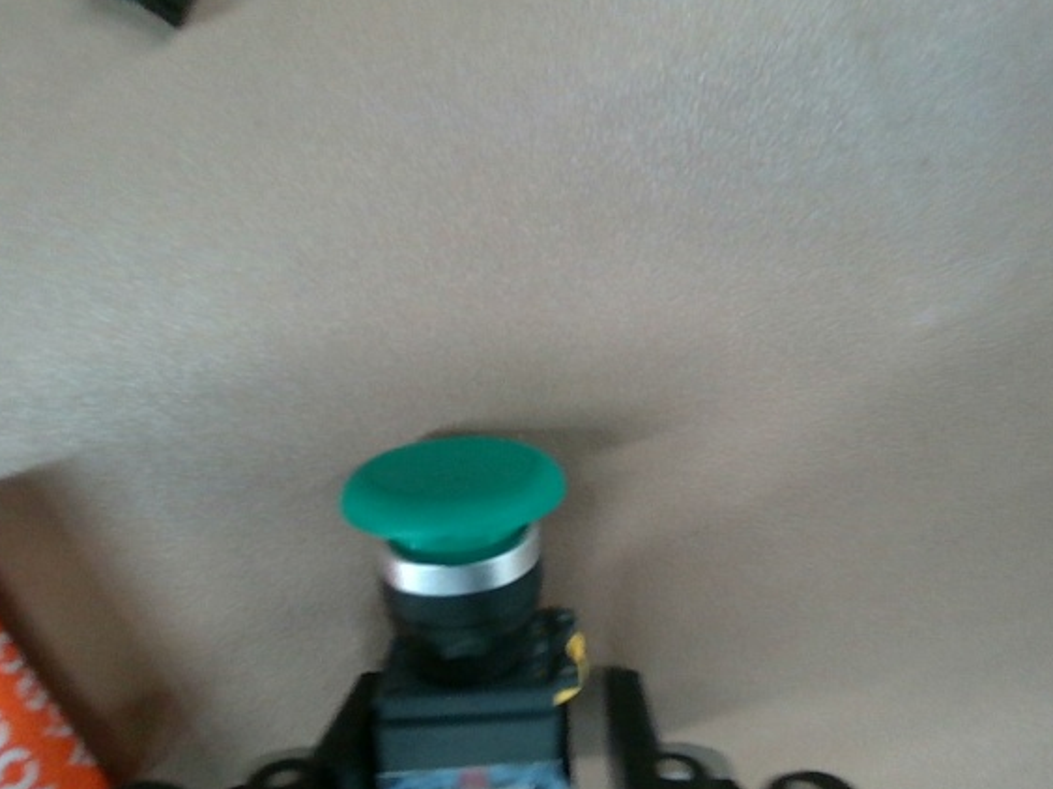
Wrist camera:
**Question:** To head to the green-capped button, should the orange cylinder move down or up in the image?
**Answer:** up

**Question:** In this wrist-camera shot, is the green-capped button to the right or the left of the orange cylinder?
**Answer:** right

